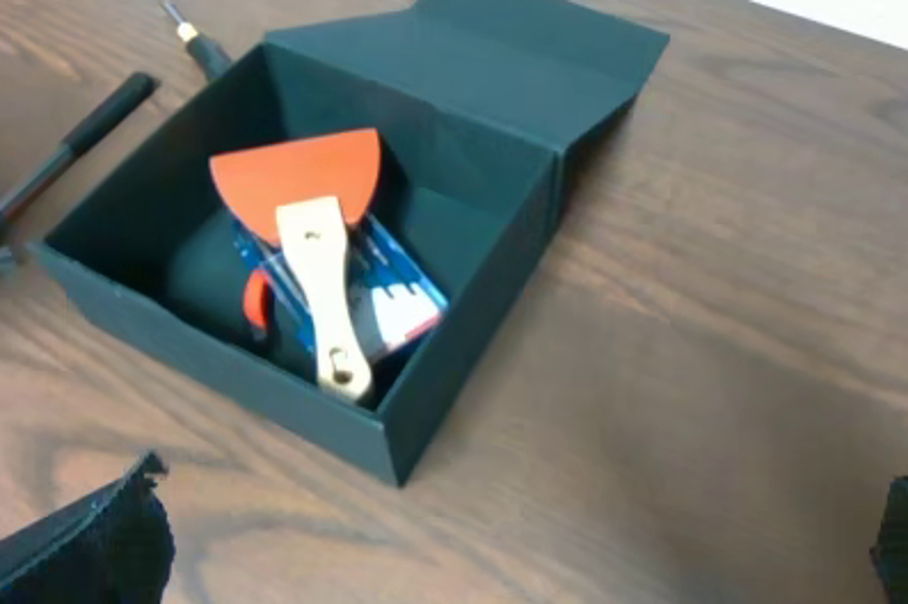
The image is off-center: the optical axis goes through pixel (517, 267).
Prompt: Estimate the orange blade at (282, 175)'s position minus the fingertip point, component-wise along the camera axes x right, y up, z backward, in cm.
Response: (-13.2, 8.6, -32.4)

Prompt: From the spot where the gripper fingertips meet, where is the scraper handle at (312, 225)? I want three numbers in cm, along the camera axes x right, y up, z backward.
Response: (-10.9, 5.7, -30.1)

